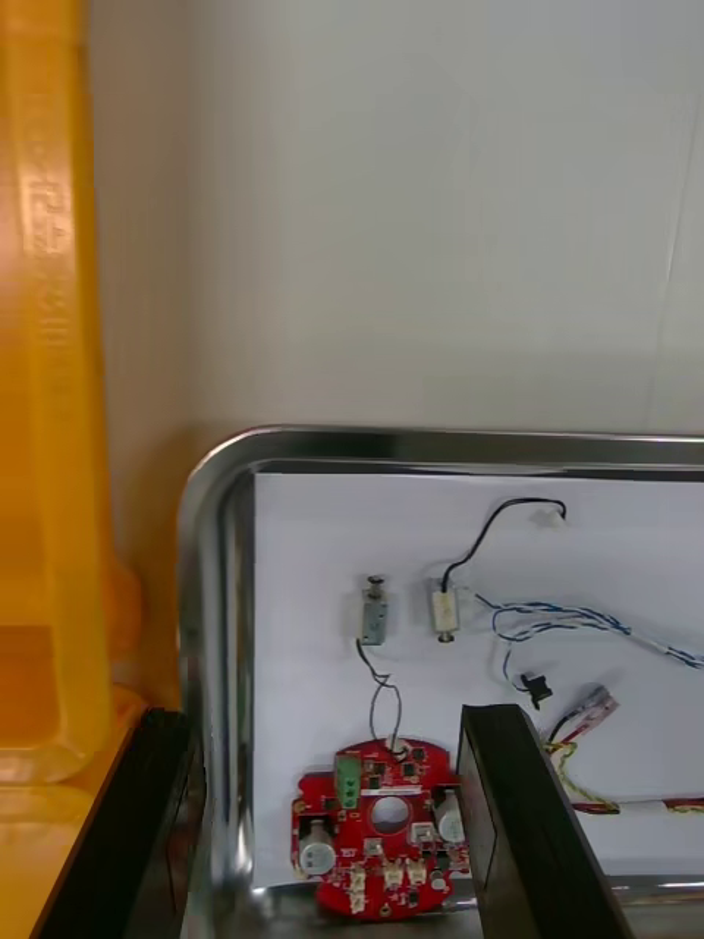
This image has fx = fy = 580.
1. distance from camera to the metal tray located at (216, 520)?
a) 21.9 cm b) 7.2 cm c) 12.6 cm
a
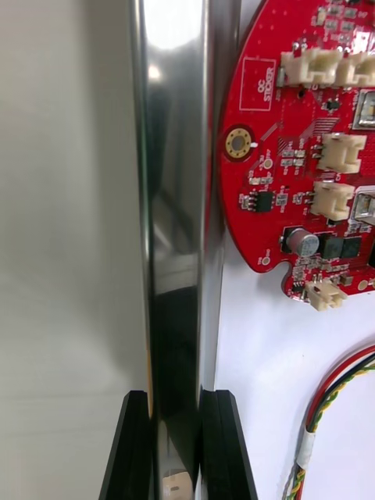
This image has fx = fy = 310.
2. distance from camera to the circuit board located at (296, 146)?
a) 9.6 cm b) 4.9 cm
a
